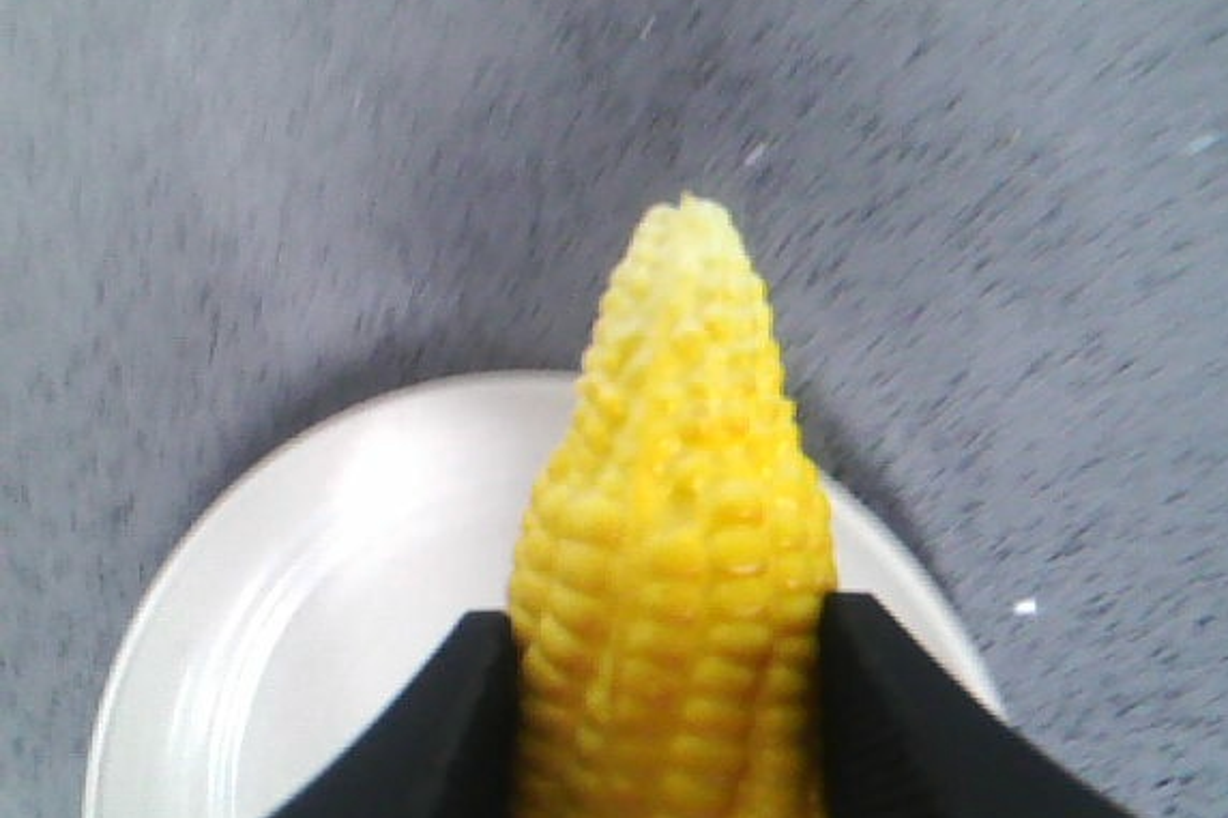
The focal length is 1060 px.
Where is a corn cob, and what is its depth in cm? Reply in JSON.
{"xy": [675, 559], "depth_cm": 10.5}
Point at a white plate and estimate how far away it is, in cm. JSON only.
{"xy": [308, 595], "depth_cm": 24.6}
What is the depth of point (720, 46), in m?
0.26
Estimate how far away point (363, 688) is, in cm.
24.1
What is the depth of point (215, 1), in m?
0.27
